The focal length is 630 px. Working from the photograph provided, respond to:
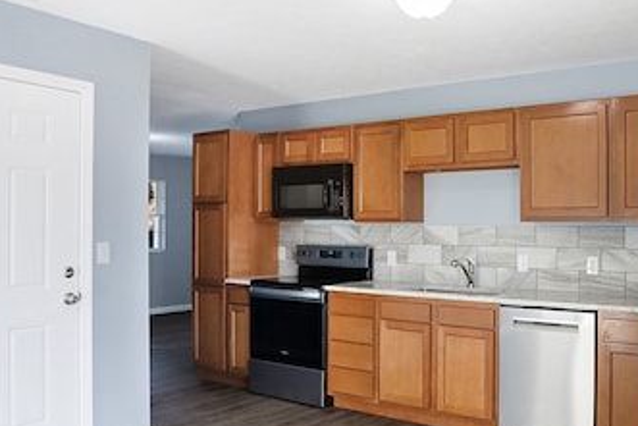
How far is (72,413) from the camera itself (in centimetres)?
369

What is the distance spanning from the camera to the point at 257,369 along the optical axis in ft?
17.1

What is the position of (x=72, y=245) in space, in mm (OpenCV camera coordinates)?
(-1319, 181, 3703)

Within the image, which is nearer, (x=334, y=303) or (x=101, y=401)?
(x=101, y=401)

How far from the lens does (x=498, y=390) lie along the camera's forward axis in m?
3.82

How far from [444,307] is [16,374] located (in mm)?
2434

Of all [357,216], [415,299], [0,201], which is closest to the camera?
[0,201]

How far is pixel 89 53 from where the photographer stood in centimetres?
379

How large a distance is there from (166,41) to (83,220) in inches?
46.6

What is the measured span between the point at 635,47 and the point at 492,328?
1.95m

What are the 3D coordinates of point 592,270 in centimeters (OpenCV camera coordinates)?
(183, 39, 403)

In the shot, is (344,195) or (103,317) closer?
(103,317)

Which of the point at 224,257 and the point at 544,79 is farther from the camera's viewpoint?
the point at 224,257

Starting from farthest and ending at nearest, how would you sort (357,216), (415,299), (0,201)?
1. (357,216)
2. (415,299)
3. (0,201)

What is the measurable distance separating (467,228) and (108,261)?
2.47 meters

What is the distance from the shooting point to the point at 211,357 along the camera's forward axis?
224 inches

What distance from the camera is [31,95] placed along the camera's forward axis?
3.53 m

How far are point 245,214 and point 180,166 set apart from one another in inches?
190

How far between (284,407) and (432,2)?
3.18 m

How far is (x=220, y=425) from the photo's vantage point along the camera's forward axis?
173 inches

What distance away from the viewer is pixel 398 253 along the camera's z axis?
16.8ft

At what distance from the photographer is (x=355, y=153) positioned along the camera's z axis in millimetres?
5039

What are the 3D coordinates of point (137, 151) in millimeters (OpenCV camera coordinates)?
(-1062, -369, 4025)
